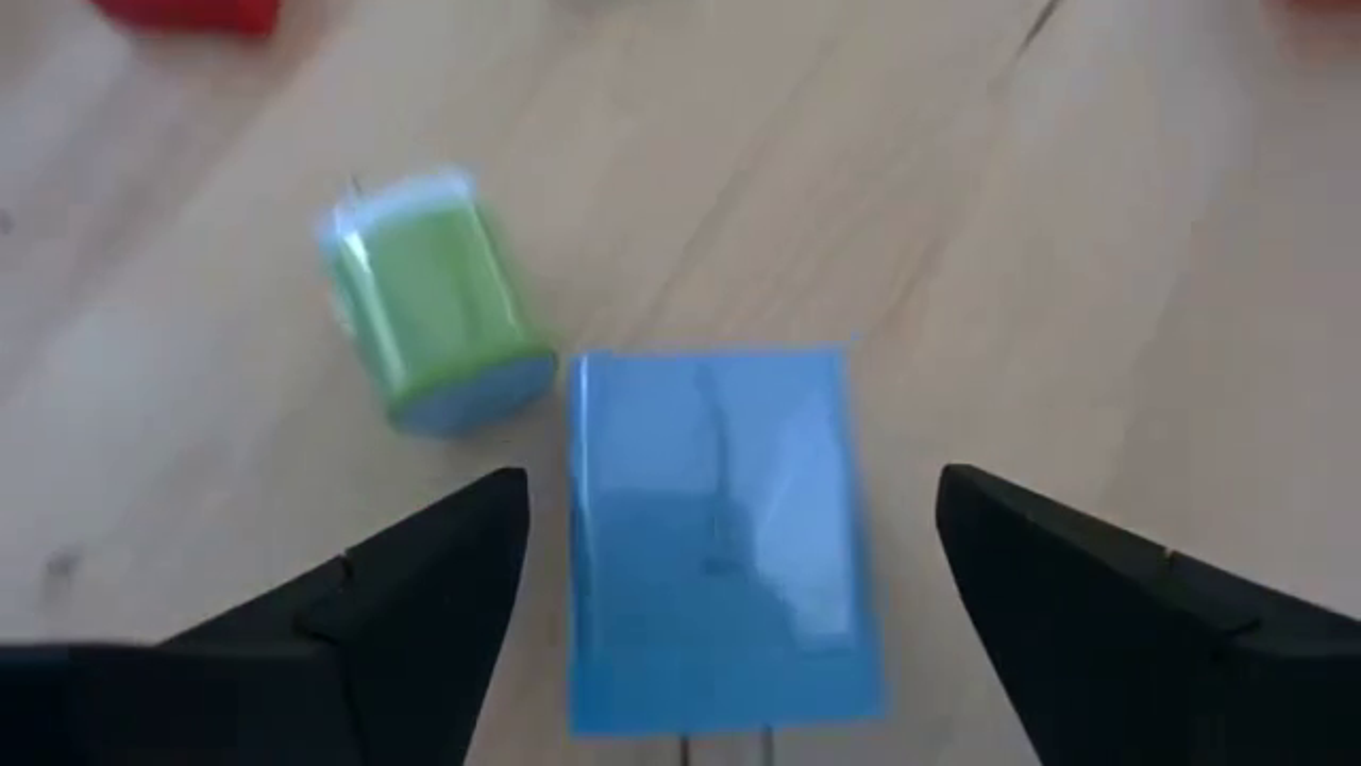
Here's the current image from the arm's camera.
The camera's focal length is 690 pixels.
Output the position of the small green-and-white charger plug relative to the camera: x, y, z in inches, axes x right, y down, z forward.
(-1.5, -0.5, 4.3)

